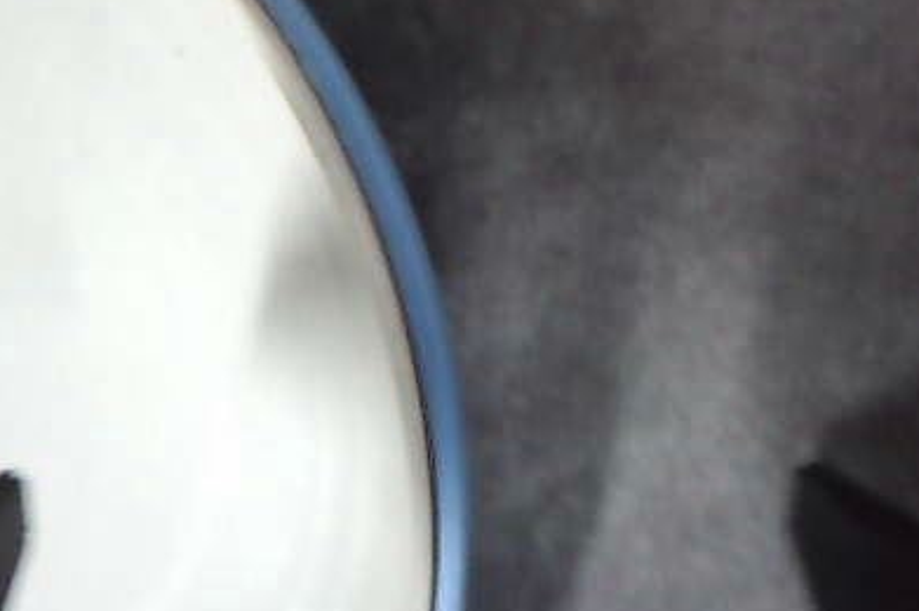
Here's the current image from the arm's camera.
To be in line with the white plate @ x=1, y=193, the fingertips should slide 6.0cm to the left.
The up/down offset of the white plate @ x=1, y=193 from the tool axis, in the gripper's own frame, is 2.4cm up.
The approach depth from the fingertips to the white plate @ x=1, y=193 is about 4.2cm.
